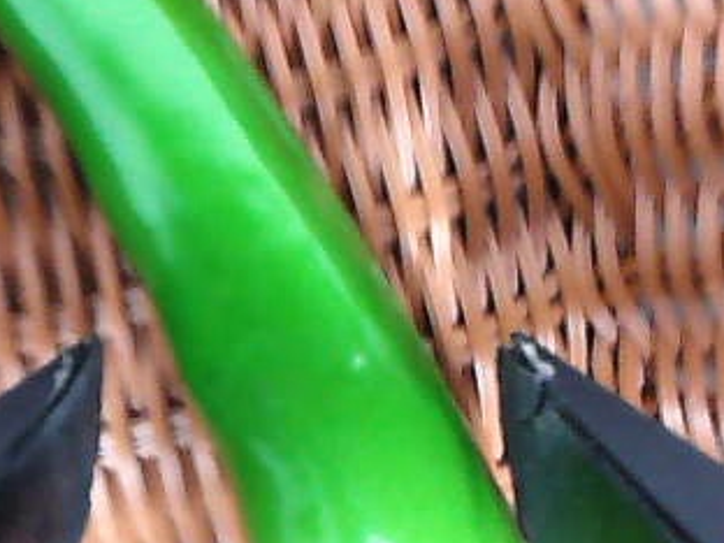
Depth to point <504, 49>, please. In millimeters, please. 159
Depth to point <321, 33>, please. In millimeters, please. 154
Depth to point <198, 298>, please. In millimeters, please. 124
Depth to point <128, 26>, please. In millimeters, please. 121
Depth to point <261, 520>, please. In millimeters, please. 131
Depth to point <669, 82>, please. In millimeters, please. 140
